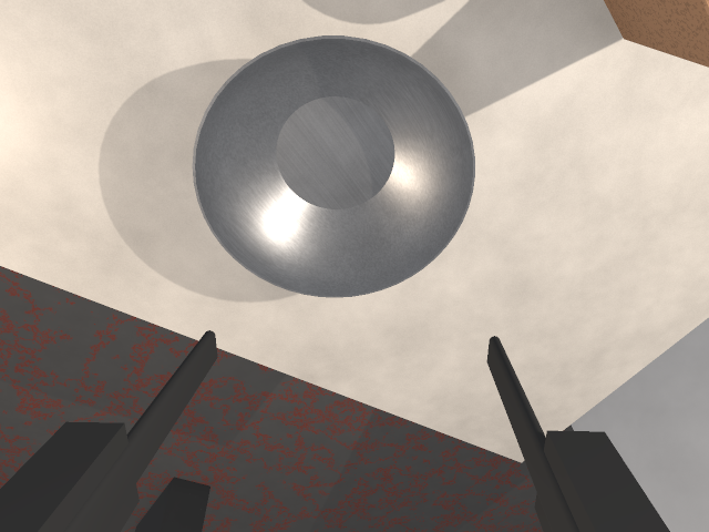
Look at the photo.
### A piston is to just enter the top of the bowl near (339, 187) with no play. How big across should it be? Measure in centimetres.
14

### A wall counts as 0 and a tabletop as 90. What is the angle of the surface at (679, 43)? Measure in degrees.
0

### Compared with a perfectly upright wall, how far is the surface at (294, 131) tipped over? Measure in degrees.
90

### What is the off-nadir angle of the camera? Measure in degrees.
34

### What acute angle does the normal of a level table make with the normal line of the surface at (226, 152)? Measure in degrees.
48

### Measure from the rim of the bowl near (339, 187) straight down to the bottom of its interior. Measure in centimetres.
4

